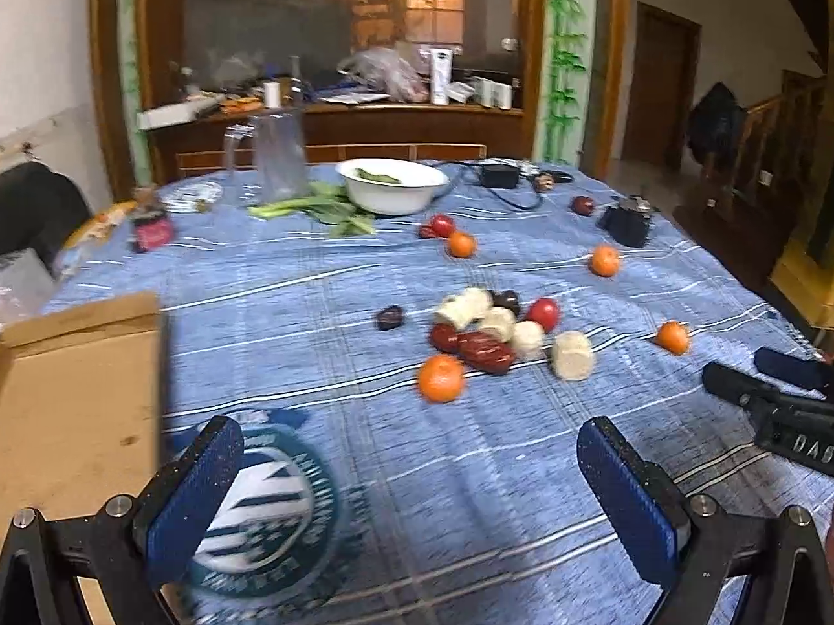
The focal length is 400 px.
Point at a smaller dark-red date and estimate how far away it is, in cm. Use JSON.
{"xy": [489, 356], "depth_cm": 28.6}
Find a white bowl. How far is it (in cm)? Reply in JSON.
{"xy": [378, 200], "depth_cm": 49.7}
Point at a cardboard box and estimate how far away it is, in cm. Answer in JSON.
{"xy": [90, 382], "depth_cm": 25.5}
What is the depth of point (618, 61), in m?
0.869
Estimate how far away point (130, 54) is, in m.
0.971
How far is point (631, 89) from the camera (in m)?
3.555
